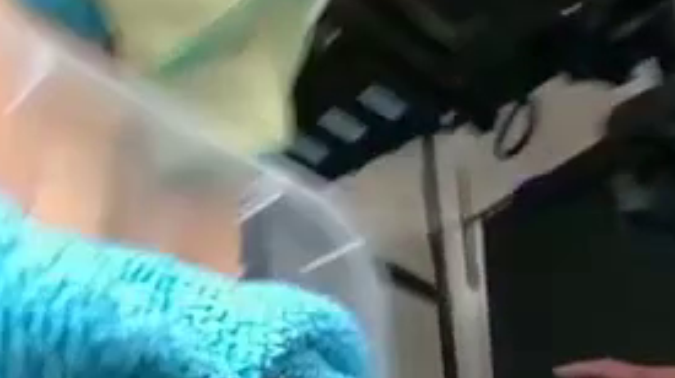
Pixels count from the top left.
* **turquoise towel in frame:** yes
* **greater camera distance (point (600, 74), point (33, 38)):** point (600, 74)
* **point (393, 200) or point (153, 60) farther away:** point (393, 200)
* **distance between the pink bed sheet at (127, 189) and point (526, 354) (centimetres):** no pink bed sheet in view
